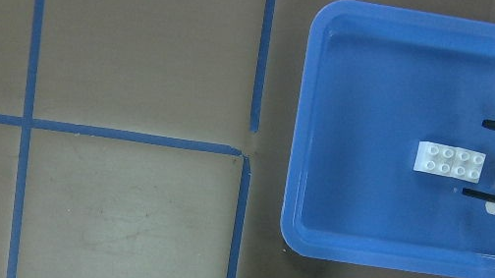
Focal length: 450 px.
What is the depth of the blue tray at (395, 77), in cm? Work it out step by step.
Physical size ≈ 26.6 cm
Edges: (417, 271), (452, 17)
Size in pixels = √((452 - 417)² + (271 - 17)²) = 256 px
Depth = focal length · physical size / size in pixels = 450 · 26.6 / 256 = 46.8 cm
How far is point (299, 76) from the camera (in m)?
0.50
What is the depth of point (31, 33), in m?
0.49
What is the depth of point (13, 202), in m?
0.50
